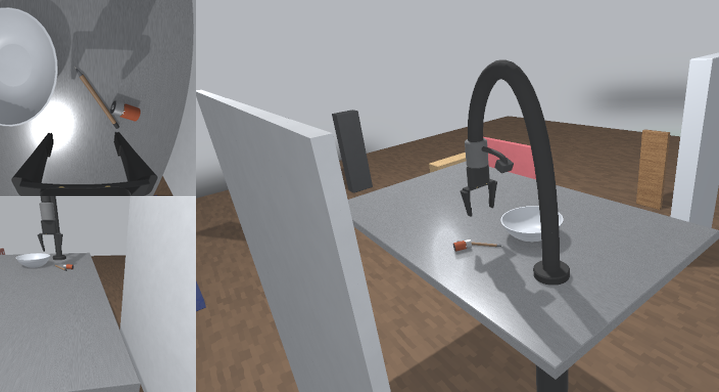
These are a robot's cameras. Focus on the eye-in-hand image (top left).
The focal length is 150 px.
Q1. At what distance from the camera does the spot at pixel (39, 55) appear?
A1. 22.0 centimetres

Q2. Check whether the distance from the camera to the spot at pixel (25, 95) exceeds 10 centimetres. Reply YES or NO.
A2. YES

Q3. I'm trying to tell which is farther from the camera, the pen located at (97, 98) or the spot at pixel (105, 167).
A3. the spot at pixel (105, 167)

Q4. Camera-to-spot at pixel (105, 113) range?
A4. 27.1 centimetres

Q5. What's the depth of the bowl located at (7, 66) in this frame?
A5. 22.4 centimetres

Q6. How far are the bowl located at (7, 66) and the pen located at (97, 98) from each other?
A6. 17.2 centimetres

